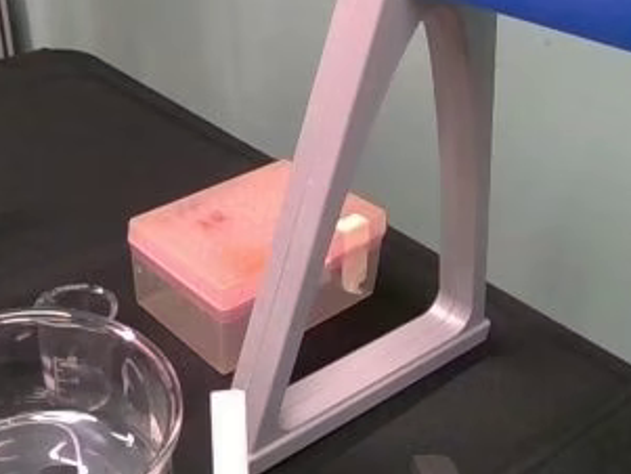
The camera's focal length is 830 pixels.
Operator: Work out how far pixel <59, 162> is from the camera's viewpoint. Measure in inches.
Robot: 23.4 in
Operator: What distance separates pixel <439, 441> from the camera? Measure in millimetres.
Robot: 391 mm
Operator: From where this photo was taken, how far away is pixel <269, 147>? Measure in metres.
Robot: 1.093 m
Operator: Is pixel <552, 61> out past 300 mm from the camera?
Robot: yes
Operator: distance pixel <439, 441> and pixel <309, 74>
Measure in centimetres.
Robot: 66.0 cm
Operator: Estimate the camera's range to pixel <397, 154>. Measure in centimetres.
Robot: 91.1 cm
